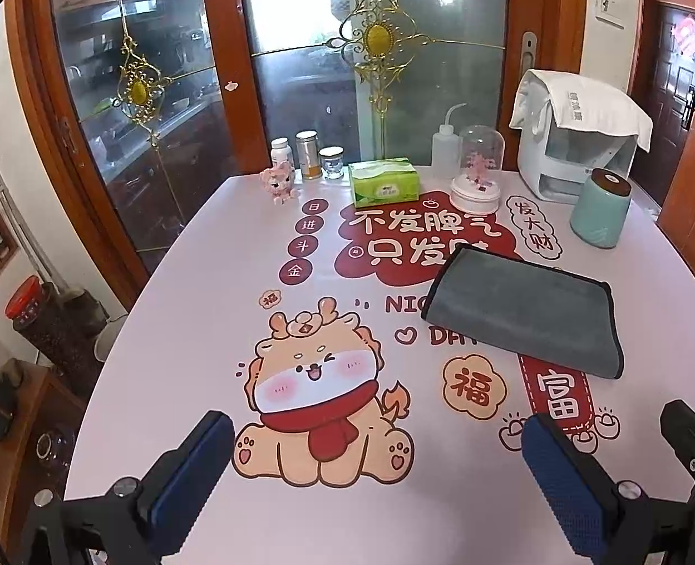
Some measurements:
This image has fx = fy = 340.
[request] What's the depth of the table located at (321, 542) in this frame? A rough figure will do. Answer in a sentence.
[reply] The distance between the lens and the table located at (321, 542) is 11 in.
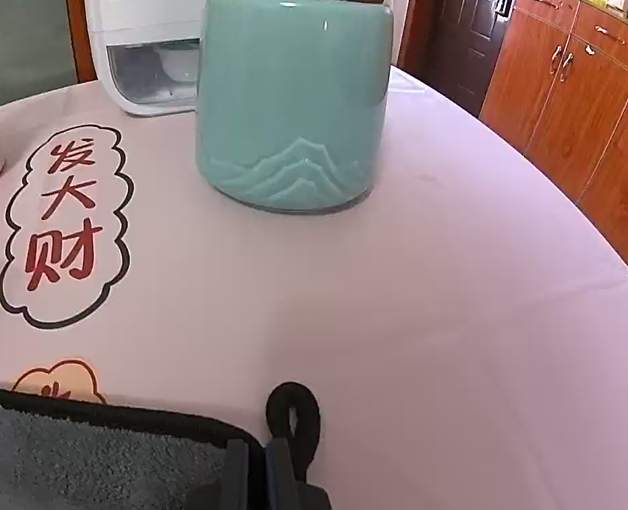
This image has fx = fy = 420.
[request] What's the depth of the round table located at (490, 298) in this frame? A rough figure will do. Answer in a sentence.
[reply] The distance between the lens and the round table located at (490, 298) is 9 in.
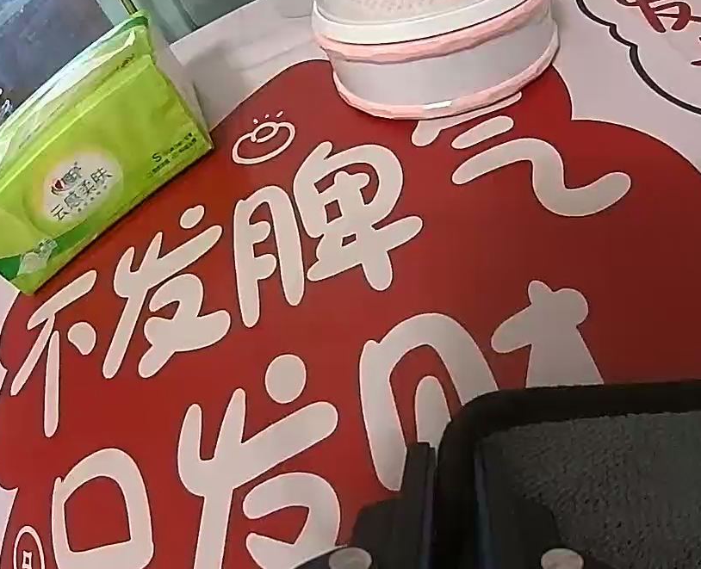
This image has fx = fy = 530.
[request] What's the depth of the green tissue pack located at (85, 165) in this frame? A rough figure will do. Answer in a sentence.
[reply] The distance between the lens and the green tissue pack located at (85, 165) is 9 in.
